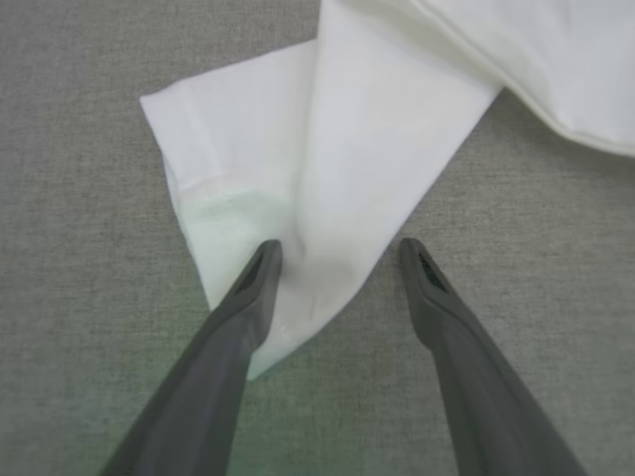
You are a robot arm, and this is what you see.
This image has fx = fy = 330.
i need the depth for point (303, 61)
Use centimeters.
~11.5 centimeters
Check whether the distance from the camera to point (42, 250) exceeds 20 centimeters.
no
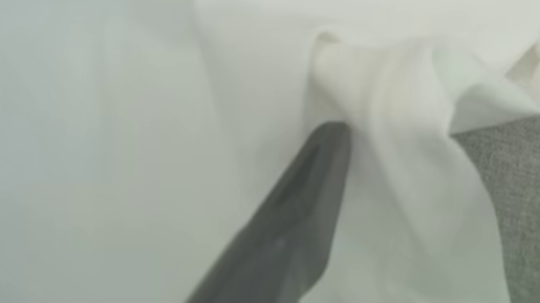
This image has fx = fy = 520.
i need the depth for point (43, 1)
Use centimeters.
~18.0 centimeters
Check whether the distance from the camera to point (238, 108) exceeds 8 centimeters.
yes
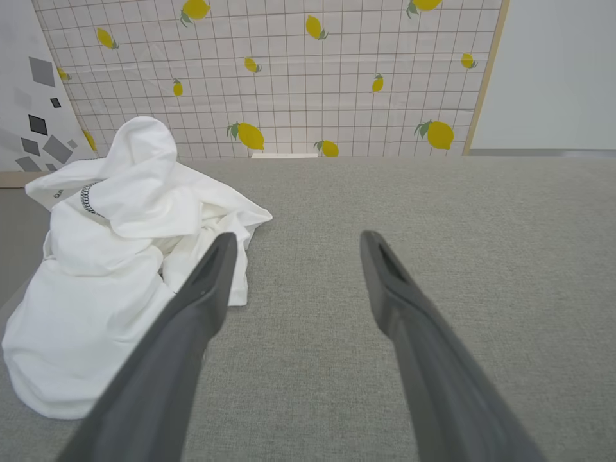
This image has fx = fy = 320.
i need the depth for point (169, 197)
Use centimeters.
~28.4 centimeters
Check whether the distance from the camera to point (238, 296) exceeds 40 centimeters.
no
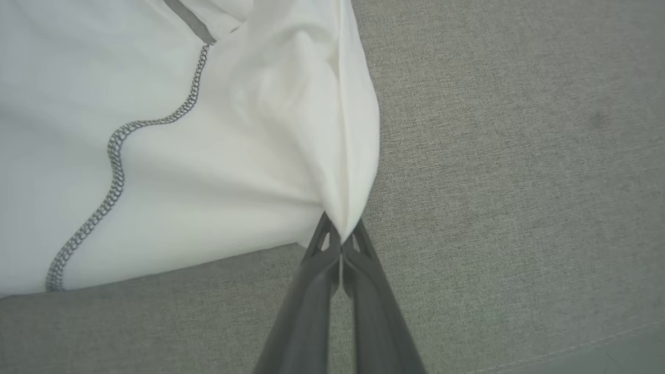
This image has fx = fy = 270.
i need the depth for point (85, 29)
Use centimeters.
~16.2 centimeters
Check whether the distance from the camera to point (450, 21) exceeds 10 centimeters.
yes
